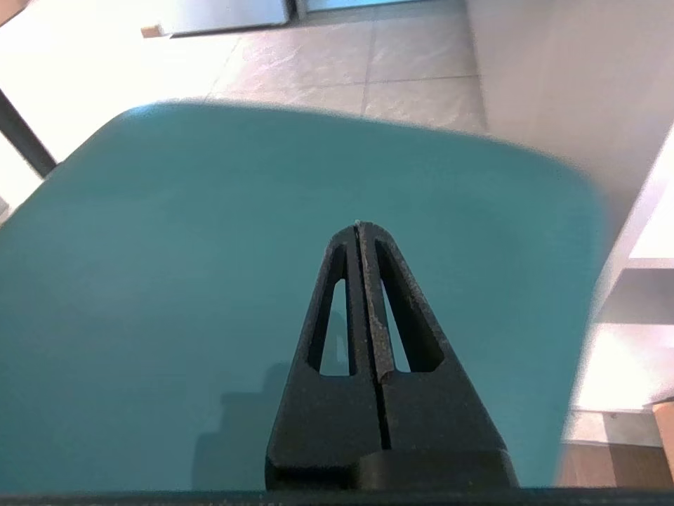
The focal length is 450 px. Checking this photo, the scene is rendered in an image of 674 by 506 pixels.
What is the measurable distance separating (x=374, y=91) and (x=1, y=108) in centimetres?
115.9

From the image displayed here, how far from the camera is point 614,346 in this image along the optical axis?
71.7cm

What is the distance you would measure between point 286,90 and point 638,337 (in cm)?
140.1

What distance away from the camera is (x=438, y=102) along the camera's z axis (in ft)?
4.80

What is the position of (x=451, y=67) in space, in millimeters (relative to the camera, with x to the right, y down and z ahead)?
(398, -643, 1580)

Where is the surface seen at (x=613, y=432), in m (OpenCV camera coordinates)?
(0.452, 0.293, 0.743)

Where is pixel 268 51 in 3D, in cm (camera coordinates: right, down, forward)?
(-29.0, -85.0, 189.8)

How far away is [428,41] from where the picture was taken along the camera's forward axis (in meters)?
1.71

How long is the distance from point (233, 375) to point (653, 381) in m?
0.71

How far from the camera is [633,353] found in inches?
27.79

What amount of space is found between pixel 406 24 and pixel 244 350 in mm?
1904

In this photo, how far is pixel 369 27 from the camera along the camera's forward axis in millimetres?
1851

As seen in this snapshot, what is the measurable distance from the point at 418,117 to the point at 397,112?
0.07 metres

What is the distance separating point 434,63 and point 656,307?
1160 millimetres

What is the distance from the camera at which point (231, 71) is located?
6.083 ft

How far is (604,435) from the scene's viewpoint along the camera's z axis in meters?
0.74

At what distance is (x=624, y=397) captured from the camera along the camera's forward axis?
66.1cm

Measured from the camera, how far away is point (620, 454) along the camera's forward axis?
72.2cm
